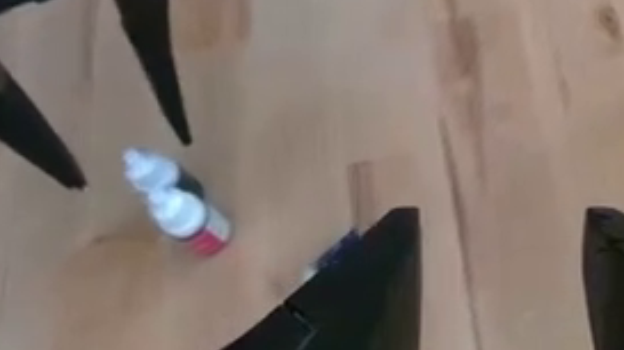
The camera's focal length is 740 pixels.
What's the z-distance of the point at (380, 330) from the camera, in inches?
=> 2.8 in.
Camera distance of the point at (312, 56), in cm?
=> Roughly 36.3 cm.
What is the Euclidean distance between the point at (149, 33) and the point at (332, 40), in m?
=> ~0.105 m
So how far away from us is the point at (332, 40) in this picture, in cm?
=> The point at (332, 40) sits about 36.2 cm away.
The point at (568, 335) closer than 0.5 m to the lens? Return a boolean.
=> true
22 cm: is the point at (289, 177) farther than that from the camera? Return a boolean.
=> true
